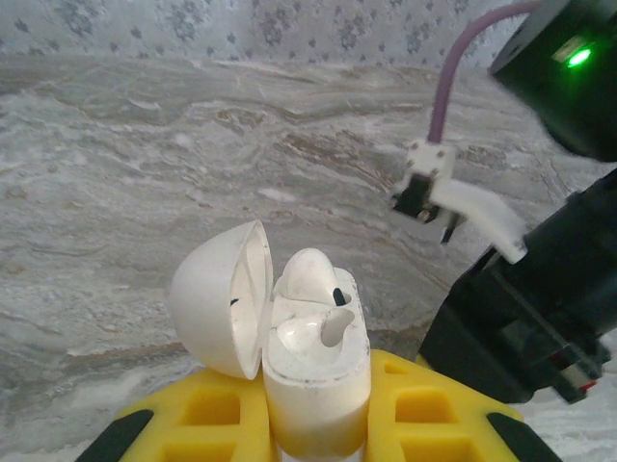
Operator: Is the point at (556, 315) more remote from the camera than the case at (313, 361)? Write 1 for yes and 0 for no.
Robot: 1
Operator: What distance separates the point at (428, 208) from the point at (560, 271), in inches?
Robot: About 2.6 in apart.
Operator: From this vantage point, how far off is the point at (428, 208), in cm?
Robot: Close to 20.1 cm.
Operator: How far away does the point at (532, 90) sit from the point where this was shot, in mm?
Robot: Estimated at 139 mm.
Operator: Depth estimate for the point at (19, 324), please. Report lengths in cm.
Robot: Its depth is about 22.2 cm.
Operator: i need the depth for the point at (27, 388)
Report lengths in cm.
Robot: The point at (27, 388) sits about 20.1 cm away.
